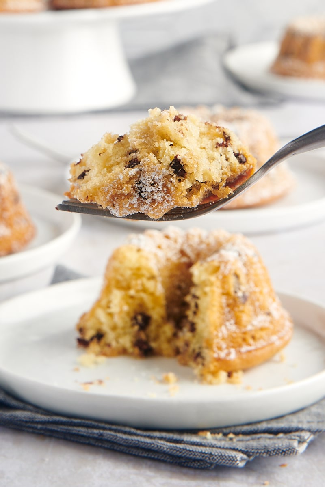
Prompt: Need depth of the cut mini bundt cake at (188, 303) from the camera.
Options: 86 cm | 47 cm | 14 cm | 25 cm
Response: 47 cm

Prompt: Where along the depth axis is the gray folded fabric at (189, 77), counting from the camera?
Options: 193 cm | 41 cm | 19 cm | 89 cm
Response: 89 cm

